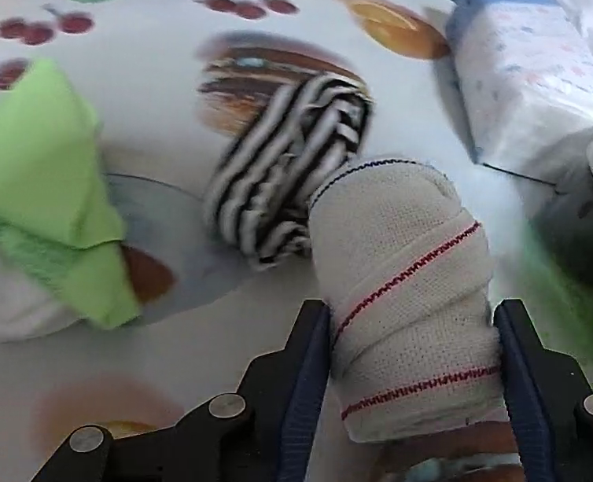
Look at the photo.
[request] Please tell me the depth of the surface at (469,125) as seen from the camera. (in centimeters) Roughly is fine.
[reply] About 26 centimeters.
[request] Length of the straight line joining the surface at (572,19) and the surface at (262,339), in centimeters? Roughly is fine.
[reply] About 24 centimeters.
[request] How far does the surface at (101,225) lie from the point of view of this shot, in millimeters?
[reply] About 159 millimeters.
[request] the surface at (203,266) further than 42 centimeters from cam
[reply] No.
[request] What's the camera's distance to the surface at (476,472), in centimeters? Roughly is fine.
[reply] About 15 centimeters.
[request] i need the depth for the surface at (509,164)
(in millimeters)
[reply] About 238 millimeters.
